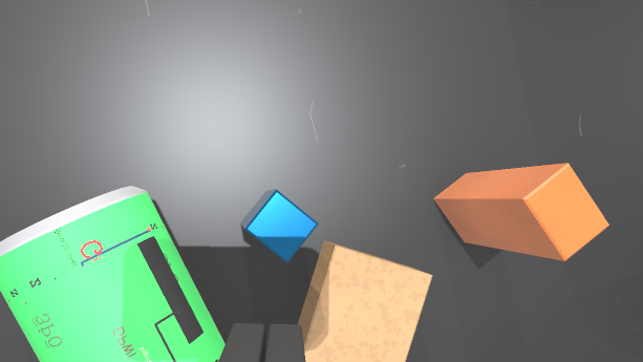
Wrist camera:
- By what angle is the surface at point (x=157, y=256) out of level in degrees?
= 58
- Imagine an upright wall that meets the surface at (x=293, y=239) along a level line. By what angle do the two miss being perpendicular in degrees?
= 0
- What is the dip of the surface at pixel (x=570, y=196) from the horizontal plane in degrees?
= 0
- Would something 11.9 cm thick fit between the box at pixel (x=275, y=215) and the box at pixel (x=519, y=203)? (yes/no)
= No
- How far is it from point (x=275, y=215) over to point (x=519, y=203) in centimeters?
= 8.9
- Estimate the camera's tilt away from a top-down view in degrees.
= 10
